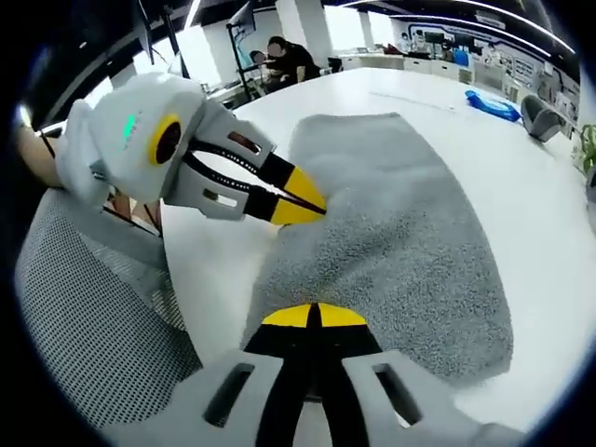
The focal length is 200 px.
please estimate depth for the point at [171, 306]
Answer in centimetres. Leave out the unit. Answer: 14.8
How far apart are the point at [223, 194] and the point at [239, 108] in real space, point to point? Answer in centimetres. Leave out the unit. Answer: 68.6
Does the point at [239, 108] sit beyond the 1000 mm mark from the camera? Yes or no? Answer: no
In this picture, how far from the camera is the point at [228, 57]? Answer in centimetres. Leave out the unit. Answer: 294.1
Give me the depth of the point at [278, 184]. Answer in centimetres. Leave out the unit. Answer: 14.9
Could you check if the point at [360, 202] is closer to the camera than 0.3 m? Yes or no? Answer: yes
